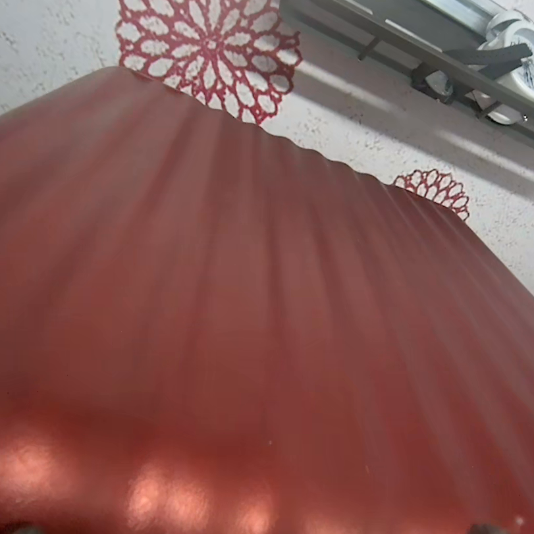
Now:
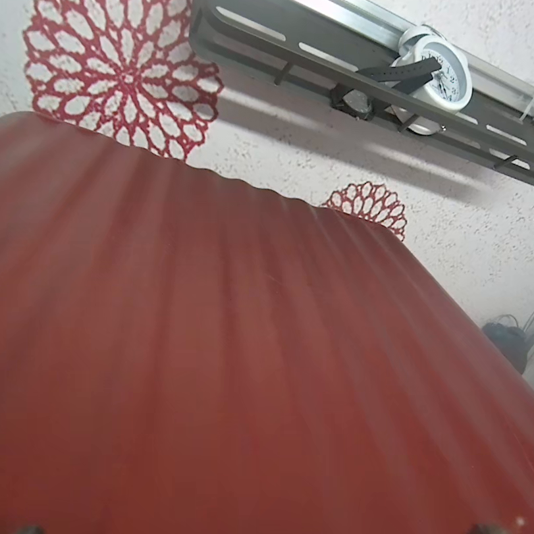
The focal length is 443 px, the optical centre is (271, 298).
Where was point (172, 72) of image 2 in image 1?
[254, 41]
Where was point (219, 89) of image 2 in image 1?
[297, 62]
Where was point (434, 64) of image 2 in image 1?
[525, 50]
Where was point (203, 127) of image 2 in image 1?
[277, 99]
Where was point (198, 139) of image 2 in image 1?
[271, 110]
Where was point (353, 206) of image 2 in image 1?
[417, 193]
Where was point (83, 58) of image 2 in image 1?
[171, 21]
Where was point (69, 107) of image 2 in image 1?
[152, 69]
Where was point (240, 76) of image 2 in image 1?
[321, 50]
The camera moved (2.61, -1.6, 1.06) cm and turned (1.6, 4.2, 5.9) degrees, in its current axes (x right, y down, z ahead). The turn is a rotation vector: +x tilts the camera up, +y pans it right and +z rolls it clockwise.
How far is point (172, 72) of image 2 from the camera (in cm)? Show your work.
Match in image 1: (254, 41)
Lens distortion: small, but non-square pixels can throw off triangulation
Depth by eye ≈ 47.9 cm
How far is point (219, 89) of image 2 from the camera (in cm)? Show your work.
Match in image 1: (297, 62)
Lens distortion: small, but non-square pixels can throw off triangulation
Depth by eye ≈ 50.0 cm
